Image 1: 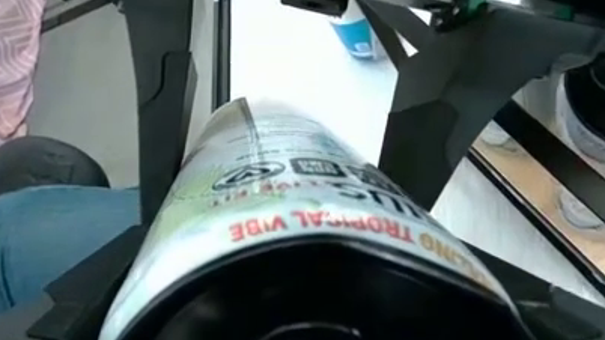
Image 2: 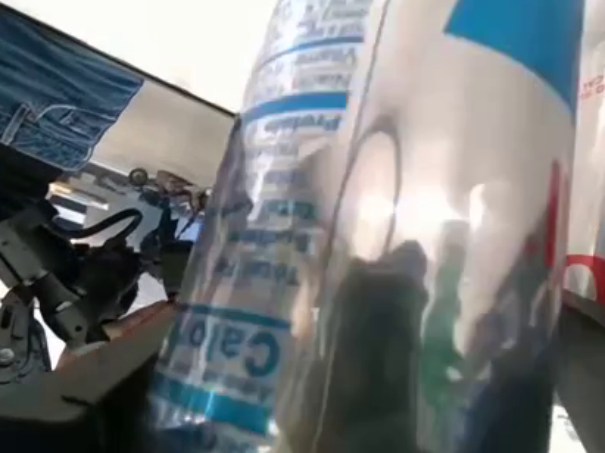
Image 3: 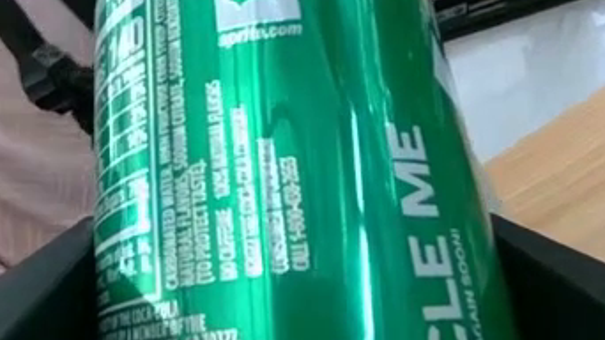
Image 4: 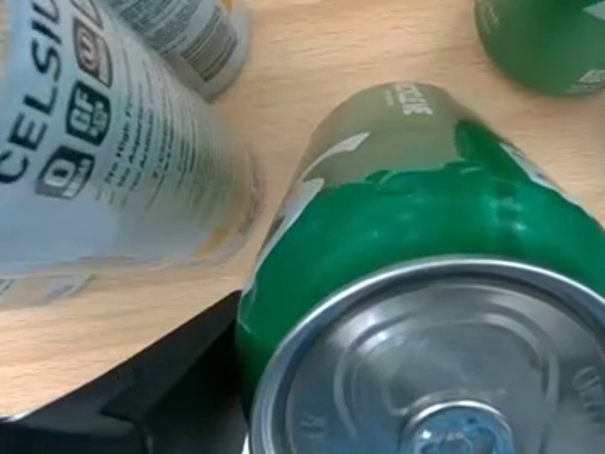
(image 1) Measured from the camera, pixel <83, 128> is one hundred seventeen centimetres away.
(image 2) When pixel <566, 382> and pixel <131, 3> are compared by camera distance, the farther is pixel <131, 3>.
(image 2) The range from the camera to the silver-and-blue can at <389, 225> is six centimetres.
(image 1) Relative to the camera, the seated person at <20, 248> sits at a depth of fifty-three centimetres.
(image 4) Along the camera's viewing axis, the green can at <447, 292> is seven centimetres out.
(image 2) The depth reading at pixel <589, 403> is nine centimetres.
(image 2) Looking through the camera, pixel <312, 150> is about six centimetres away.
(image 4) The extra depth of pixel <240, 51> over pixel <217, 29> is three centimetres.
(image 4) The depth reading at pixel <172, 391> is seven centimetres.
